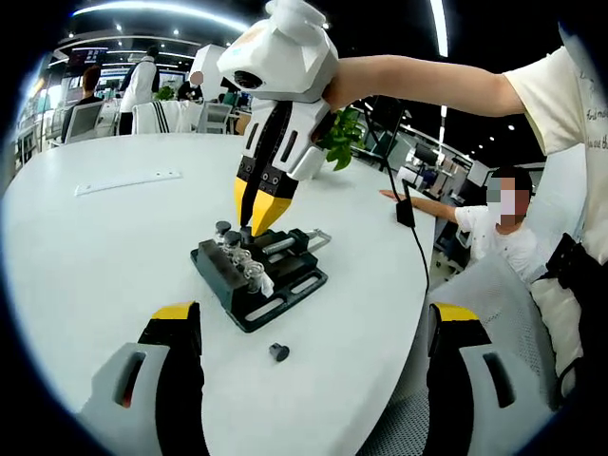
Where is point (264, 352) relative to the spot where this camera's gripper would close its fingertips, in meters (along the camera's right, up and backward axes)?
(-0.049, -0.072, -0.047)

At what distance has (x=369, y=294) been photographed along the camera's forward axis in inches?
11.34

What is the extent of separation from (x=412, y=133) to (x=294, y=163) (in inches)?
252.89

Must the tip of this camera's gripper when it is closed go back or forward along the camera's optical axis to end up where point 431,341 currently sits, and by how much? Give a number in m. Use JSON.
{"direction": "back", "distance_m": 0.044}

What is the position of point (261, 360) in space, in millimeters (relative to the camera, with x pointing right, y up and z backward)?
(-47, -134, -154)

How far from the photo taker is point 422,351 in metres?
0.22

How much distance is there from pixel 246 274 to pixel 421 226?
28.10 inches

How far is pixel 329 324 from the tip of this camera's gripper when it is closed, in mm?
125

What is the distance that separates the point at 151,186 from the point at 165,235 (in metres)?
0.19

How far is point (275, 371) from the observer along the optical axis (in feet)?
0.48

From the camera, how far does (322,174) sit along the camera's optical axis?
0.88m

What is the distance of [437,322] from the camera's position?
0.245ft

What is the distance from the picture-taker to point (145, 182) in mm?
341

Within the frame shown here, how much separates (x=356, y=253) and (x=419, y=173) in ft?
17.13

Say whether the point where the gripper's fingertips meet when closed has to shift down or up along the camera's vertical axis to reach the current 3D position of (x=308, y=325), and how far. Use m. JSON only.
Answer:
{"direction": "down", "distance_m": 0.063}

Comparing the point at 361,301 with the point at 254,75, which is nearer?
the point at 254,75

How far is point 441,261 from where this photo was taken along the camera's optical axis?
224.3cm

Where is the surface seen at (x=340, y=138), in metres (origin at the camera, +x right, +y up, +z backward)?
(0.097, 0.271, -0.617)

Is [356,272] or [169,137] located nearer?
[356,272]

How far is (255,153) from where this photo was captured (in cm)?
17.3

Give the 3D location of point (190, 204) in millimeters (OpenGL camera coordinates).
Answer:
(-233, 31, -339)

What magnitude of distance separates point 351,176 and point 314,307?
3.053ft

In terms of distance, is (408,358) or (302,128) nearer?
(302,128)

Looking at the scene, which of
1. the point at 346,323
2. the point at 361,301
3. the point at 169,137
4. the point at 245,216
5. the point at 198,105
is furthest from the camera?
the point at 198,105

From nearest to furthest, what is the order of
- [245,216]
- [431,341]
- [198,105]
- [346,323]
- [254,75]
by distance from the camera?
[431,341]
[254,75]
[245,216]
[346,323]
[198,105]

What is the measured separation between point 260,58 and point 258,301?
22.7 centimetres

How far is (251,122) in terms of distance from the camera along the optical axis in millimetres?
176
